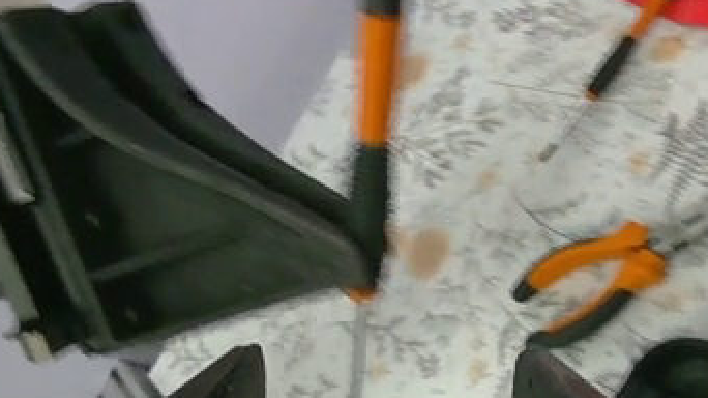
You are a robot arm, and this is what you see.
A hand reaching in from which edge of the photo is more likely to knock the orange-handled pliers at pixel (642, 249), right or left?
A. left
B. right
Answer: B
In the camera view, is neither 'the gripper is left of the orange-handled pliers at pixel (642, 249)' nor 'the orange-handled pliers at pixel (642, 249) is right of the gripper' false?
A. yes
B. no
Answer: A
